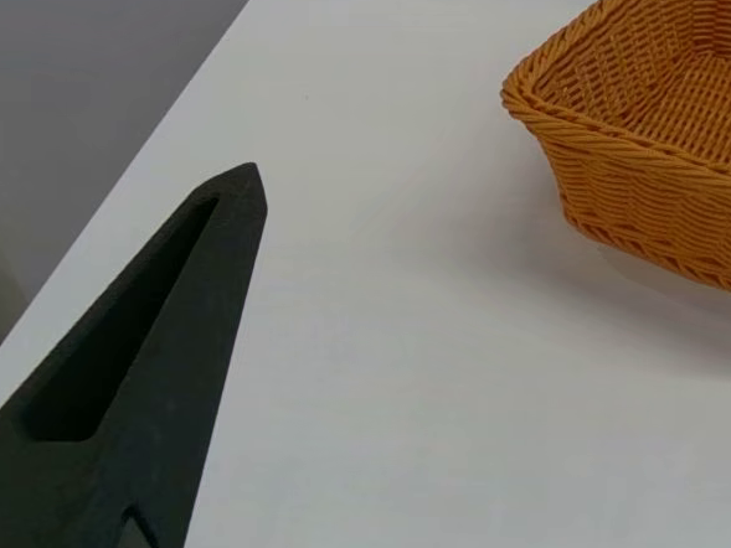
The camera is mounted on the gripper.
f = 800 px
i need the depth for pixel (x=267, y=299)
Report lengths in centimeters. About 40.8 cm.
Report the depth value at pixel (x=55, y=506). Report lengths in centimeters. About 7.3 cm.
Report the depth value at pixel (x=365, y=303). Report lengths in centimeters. About 40.3 cm.
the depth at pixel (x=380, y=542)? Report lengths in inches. About 12.4 in.
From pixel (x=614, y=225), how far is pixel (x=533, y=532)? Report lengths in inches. About 6.8 in.
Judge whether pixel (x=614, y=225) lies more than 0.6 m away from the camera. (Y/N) N.
